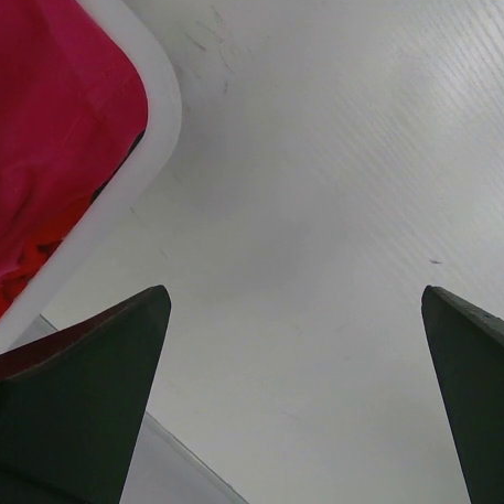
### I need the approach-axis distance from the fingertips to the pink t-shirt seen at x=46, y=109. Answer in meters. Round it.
0.09 m

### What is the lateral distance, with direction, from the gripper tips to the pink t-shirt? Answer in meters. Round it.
left 0.11 m

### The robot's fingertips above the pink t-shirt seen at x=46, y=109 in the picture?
no

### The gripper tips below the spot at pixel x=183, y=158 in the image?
yes

